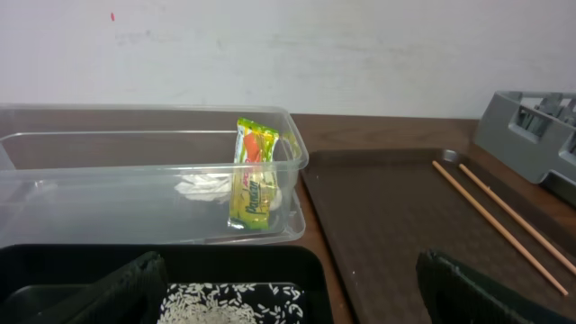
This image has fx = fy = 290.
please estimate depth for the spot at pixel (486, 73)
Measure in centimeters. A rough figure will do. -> The camera is 63 cm from the spot at pixel (486, 73).
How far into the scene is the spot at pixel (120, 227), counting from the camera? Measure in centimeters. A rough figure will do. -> It's 27 cm away.
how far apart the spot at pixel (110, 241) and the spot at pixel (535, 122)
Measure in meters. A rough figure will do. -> Close to 0.61 m.
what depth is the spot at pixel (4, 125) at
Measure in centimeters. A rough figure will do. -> Its depth is about 31 cm.
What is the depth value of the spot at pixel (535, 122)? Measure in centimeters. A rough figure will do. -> Its depth is about 46 cm.
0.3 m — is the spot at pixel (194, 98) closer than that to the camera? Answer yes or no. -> no
